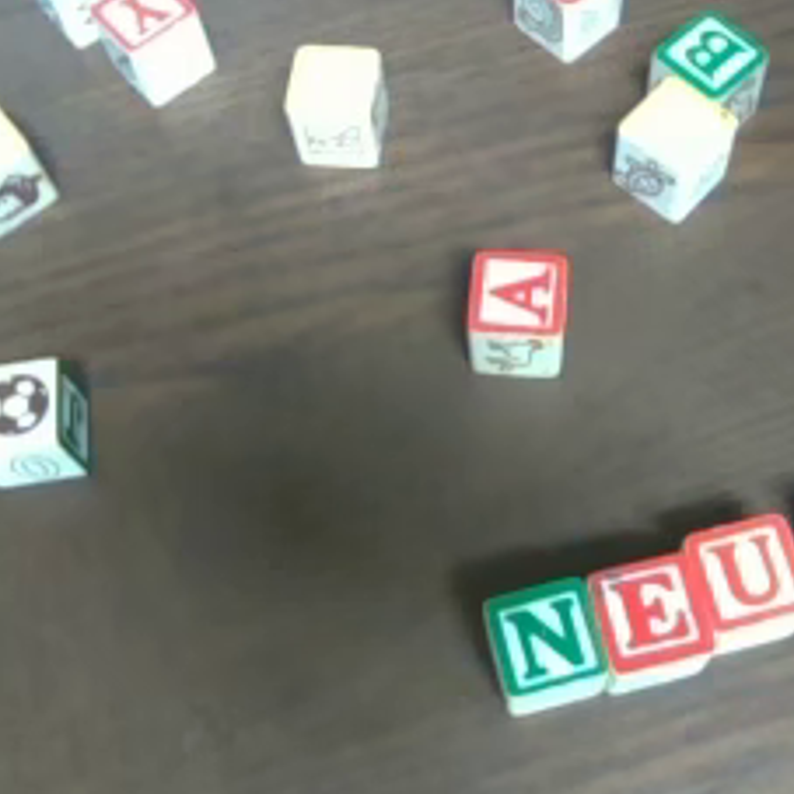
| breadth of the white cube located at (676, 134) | 1.5 in |
